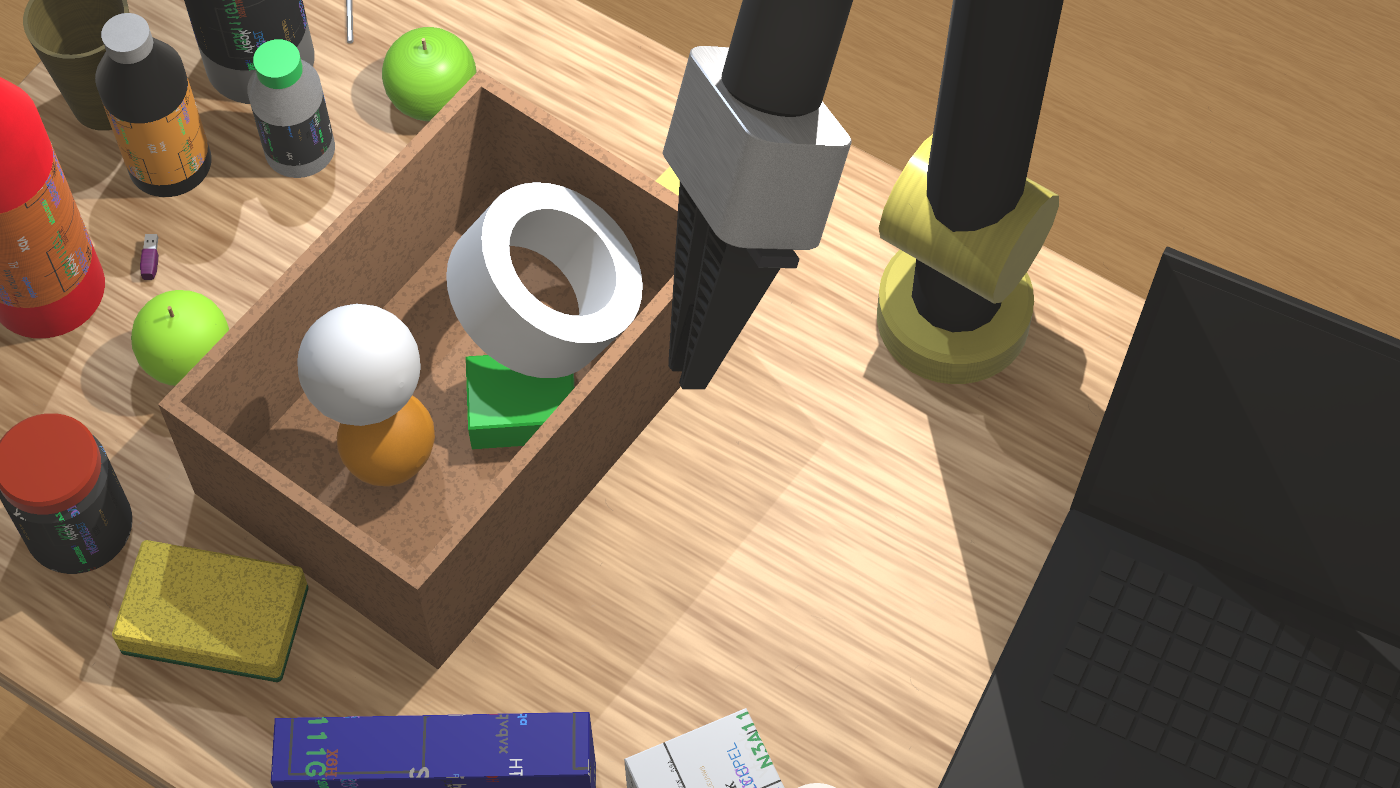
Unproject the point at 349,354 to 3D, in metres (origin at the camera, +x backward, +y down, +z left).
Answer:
(-1.525, -0.023, 0.207)

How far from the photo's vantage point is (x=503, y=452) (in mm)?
1640

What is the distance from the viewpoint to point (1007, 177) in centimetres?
149.2

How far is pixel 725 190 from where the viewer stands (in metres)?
1.151

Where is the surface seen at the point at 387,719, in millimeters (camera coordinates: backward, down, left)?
(-1464, 185, 177)

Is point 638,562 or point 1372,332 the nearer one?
point 1372,332

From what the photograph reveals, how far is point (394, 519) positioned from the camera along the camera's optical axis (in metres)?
1.618

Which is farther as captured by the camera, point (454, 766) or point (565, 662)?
point (565, 662)

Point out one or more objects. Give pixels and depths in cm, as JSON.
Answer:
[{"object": "block", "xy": [508, 402], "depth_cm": 162.3}, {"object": "box", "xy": [435, 751], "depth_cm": 145.5}]

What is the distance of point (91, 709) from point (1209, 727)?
673 mm

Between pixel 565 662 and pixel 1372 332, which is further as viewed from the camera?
pixel 565 662

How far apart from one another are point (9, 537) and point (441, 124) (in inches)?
14.75

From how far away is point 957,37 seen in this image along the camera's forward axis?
1.401m

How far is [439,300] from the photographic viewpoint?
1693 mm

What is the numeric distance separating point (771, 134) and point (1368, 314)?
5.409 feet

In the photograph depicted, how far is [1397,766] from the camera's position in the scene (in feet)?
5.008

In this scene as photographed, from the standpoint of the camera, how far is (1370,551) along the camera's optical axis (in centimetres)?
153.2

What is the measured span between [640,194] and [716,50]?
411 mm
